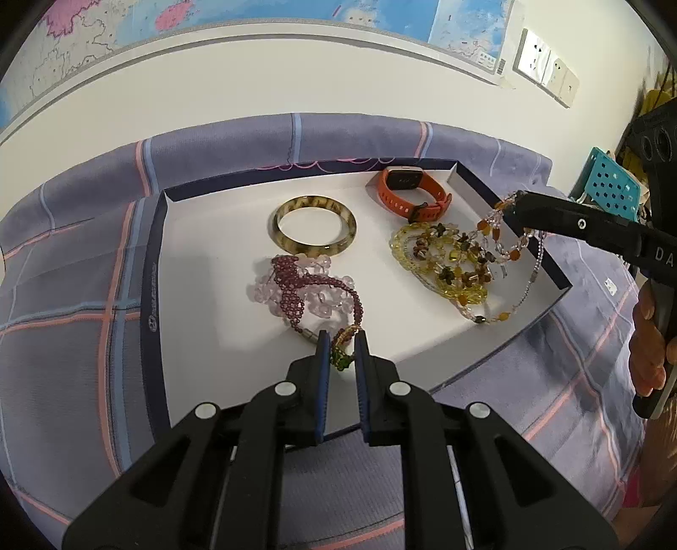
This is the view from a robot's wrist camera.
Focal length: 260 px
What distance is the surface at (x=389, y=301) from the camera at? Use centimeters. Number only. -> 16.4
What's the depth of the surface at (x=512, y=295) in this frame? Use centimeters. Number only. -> 18.4
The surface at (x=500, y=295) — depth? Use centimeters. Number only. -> 18.2
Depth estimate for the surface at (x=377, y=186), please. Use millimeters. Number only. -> 239
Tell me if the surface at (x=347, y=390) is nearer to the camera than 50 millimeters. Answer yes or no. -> No.
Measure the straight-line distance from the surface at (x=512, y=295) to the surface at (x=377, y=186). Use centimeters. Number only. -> 15.9
